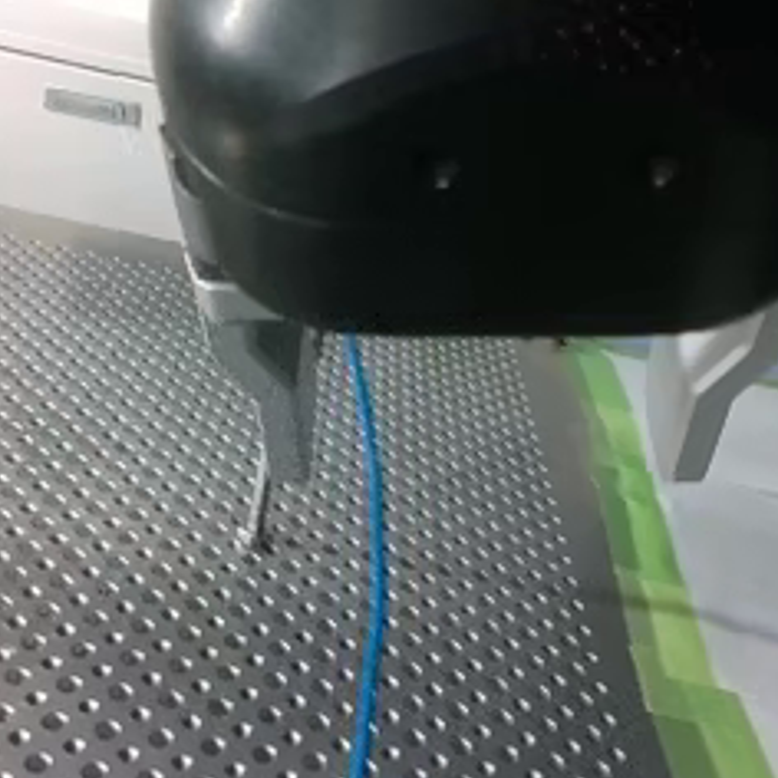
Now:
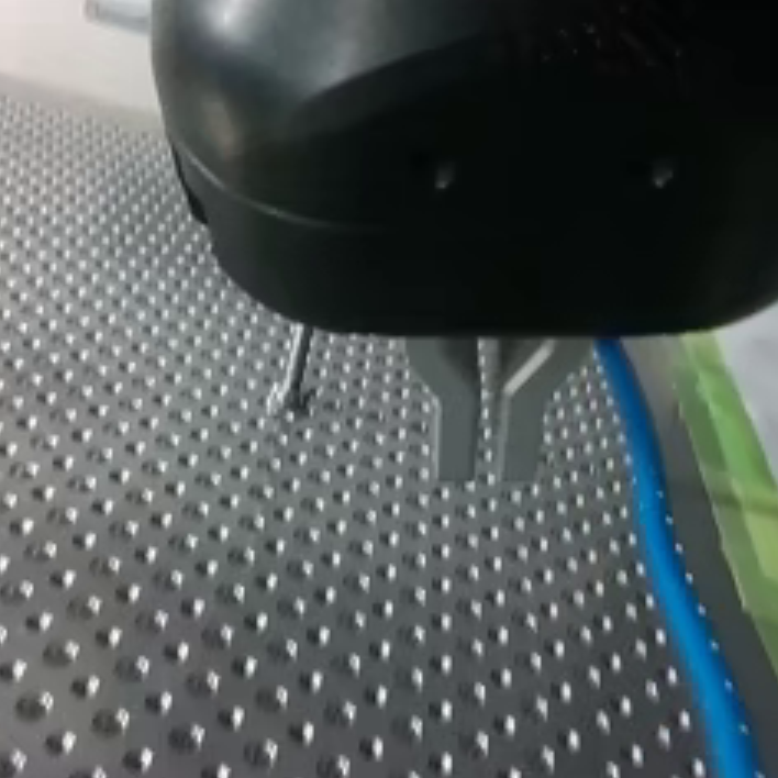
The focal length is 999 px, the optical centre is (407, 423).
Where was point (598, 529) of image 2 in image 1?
[523, 644]
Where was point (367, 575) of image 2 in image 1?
[326, 713]
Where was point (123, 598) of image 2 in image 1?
[123, 758]
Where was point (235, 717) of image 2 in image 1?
out of view
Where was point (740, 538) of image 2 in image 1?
[646, 640]
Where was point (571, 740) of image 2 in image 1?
out of view
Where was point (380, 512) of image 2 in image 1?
[336, 648]
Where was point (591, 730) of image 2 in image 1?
out of view
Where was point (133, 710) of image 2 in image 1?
out of view
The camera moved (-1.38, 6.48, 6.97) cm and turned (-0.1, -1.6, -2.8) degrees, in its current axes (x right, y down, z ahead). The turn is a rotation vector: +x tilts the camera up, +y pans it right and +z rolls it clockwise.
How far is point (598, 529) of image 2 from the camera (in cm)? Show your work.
Same point in image 1: (523, 644)
Lens distortion: small
With the camera's turn undone = (523, 644) rotated by (0.1, 1.6, 2.8) degrees = (540, 649)
Shift in y = 649 - 529 = 120 px
Pixels from centre = 649 - 423 = 226 px
Depth = (focal length × move down - pixels from centre × move ahead) / shift = (999 × 6.48 - 226 × 6.97) / 120 = (6473.52 - 1575.22) / 120 = 4898.3 / 120 = 40.8 cm
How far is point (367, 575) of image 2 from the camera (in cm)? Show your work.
Same point in image 1: (326, 713)
Lens distortion: small
With the camera's turn undone = (326, 713) rotated by (0.1, 1.6, 2.8) degrees = (340, 707)
Shift in y = 707 - 575 = 132 px
Pixels from centre = 707 - 423 = 284 px
Depth = (focal length × move down - pixels from centre × move ahead) / shift = (999 × 6.48 - 284 × 6.97) / 132 = (6473.52 - 1979.48) / 132 = 4494.04 / 132 = 34.0 cm
